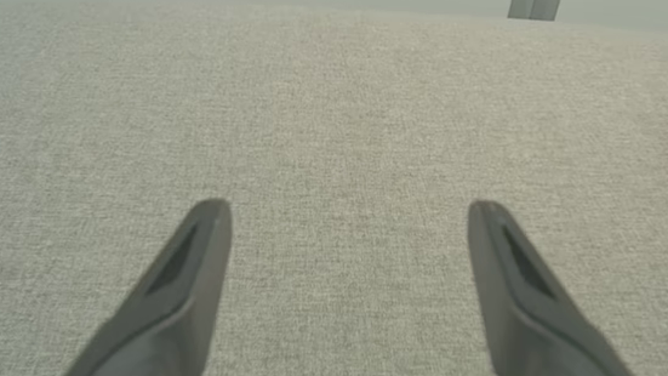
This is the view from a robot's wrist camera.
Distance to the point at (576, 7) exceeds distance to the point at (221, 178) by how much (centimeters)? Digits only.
54.0
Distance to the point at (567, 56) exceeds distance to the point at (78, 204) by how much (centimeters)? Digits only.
15.0
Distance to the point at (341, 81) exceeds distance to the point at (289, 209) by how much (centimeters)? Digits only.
9.0
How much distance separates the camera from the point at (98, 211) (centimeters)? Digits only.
24.5
